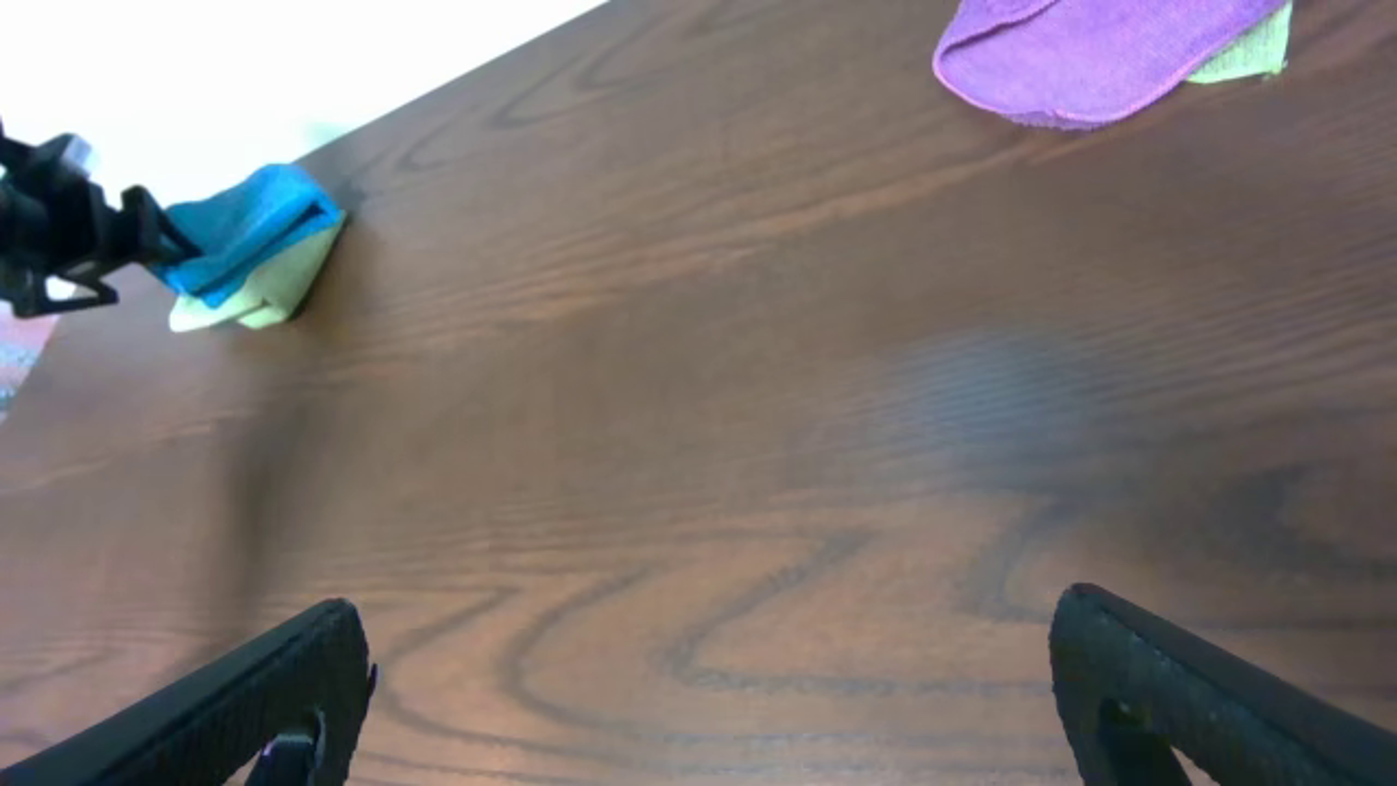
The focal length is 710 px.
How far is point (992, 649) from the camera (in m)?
0.271
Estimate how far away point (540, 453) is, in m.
0.422
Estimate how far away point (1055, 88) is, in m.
0.366
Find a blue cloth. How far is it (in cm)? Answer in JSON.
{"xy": [269, 210], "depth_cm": 60.9}
